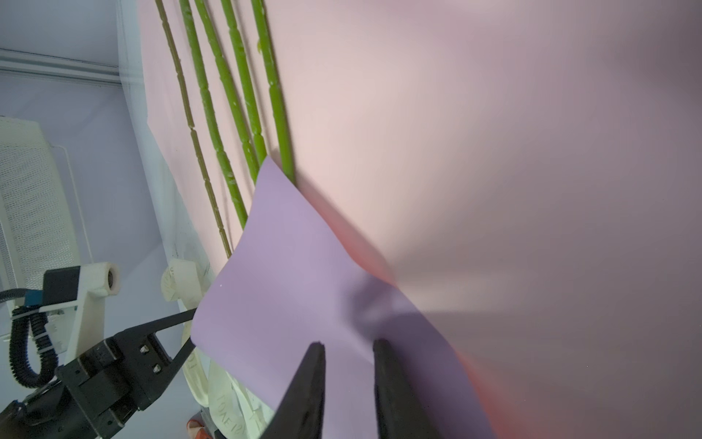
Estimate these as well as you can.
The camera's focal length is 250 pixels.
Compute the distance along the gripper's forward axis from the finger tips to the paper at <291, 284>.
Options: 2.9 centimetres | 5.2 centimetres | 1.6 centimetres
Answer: 2.9 centimetres
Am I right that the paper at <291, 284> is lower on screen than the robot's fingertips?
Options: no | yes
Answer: no
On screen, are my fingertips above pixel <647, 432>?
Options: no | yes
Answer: yes
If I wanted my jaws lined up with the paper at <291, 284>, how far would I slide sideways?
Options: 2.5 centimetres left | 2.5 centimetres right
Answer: 2.5 centimetres left
